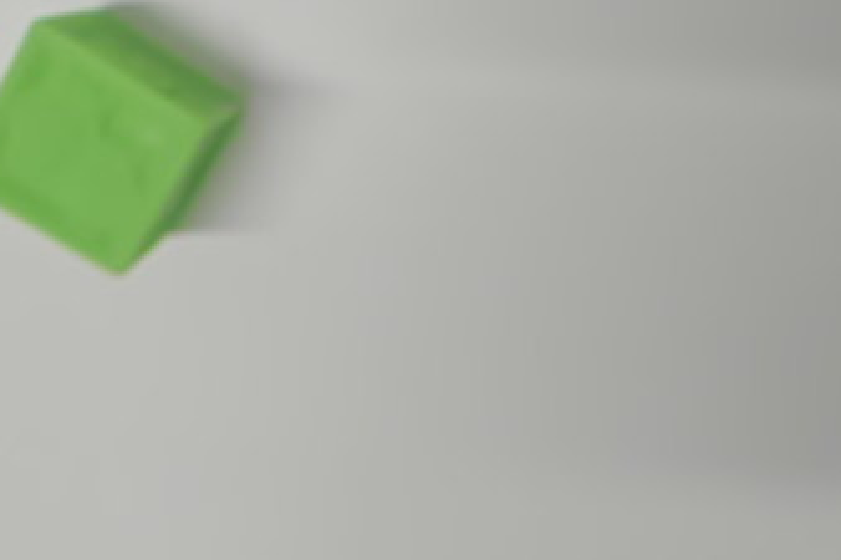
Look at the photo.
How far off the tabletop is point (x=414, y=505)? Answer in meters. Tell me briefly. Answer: It's 0.000m up.
